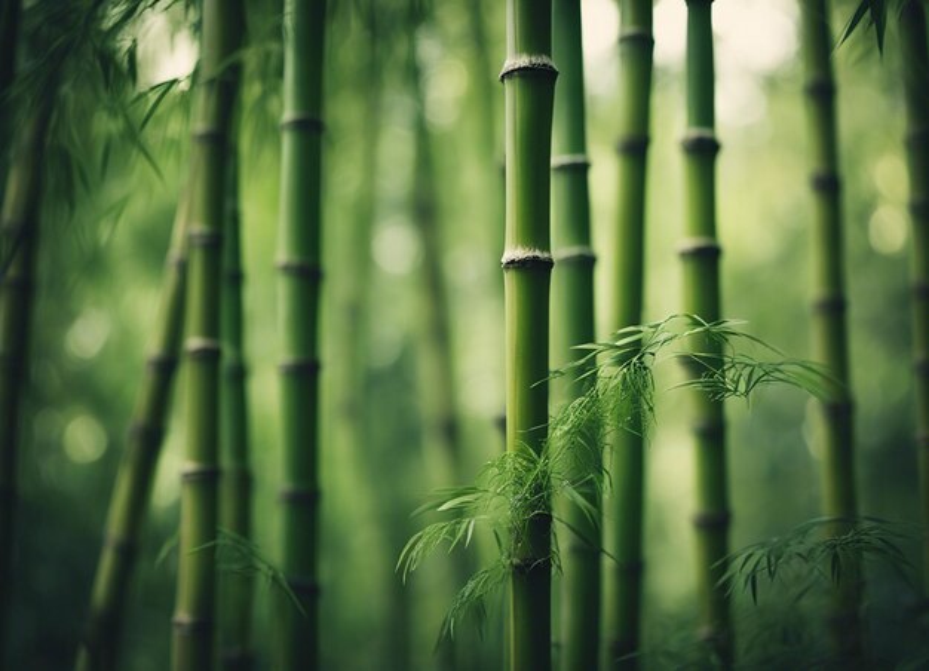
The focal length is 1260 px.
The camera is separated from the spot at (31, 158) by 312 centimetres.
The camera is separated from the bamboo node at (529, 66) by 222 centimetres.
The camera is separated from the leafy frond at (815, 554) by 239 centimetres.
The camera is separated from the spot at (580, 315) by 260 centimetres.
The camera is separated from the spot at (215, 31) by 271 centimetres.
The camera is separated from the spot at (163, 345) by 309 centimetres.
